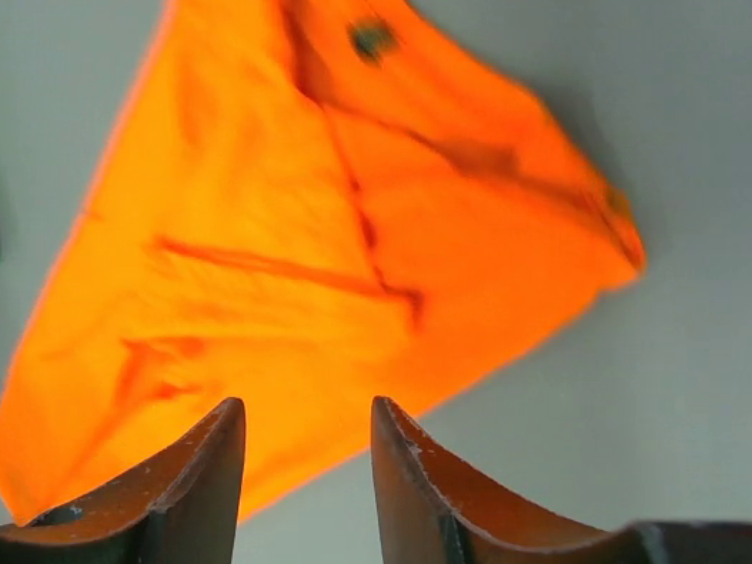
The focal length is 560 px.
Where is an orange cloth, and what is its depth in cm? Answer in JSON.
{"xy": [336, 217], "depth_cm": 24.1}
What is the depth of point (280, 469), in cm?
31.5
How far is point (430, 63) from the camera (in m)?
0.205
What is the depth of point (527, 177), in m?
0.189
